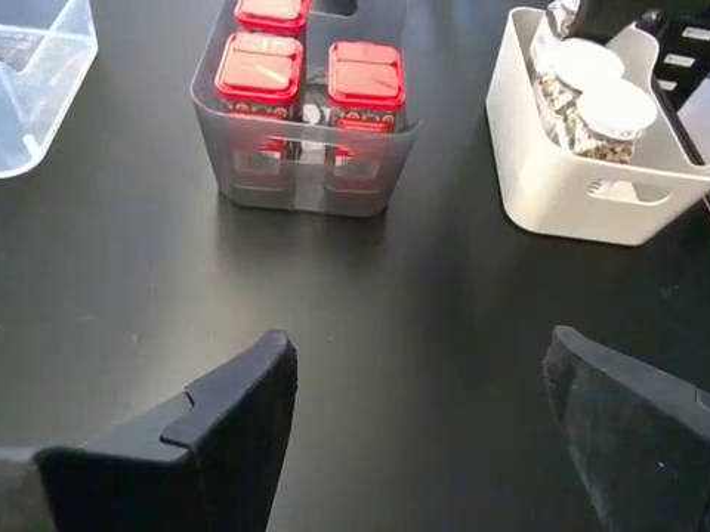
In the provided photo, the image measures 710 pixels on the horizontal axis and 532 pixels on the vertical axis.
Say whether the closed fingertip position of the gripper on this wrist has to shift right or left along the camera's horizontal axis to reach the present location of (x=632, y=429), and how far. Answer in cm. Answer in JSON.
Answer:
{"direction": "right", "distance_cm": 2.9}

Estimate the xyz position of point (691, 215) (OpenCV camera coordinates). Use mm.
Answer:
(297, -45, 407)

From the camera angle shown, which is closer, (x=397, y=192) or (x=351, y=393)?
(x=351, y=393)

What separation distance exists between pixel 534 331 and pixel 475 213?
0.106m

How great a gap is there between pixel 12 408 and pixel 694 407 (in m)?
0.289

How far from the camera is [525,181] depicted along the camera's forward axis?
339 millimetres

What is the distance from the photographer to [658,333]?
0.326 m

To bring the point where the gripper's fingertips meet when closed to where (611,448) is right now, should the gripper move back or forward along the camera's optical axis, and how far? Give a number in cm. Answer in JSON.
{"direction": "back", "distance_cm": 3.1}

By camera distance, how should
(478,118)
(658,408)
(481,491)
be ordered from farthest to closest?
(478,118), (481,491), (658,408)

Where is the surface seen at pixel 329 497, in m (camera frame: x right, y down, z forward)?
(-0.013, 0.116, 0.239)

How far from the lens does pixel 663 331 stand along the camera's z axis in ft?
1.076

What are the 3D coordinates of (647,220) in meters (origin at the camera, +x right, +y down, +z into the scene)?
(0.210, -0.032, 0.333)

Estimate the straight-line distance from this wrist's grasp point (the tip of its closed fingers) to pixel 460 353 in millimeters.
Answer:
197

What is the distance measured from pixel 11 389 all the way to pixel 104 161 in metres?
0.171

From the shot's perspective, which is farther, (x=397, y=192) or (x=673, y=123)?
(x=673, y=123)

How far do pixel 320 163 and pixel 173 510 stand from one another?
266mm

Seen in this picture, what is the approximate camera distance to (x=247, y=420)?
0.074 metres

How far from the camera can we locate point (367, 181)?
317 mm

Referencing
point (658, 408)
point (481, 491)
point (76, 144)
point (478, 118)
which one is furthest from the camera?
point (478, 118)

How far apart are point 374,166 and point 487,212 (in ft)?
0.383

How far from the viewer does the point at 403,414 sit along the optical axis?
26.9 centimetres

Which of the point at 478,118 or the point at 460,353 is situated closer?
the point at 460,353

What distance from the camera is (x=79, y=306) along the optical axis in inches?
11.10

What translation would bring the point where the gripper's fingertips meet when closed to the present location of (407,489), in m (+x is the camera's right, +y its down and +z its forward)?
(0.012, 0.096, 0.137)

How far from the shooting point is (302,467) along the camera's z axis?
0.806 ft

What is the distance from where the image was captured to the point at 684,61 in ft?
2.375

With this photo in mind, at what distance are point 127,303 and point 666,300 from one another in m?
0.370
